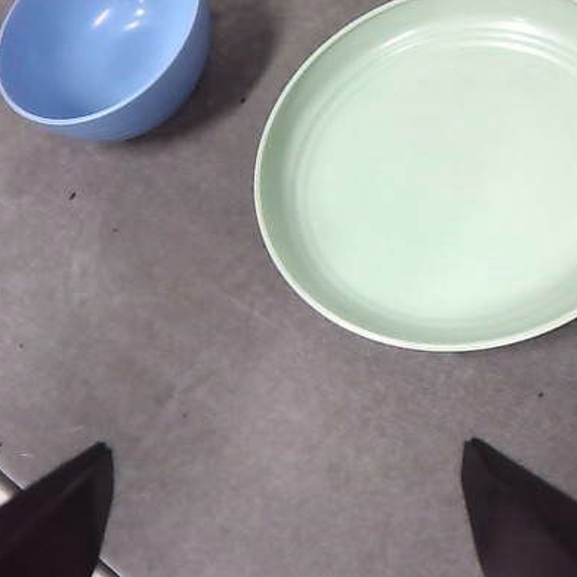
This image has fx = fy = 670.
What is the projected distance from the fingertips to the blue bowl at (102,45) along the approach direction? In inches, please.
approx. 14.7in
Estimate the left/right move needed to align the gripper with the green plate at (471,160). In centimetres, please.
right: 9.5cm
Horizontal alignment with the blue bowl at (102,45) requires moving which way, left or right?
left
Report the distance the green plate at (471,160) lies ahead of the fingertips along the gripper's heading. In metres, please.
approx. 0.243m
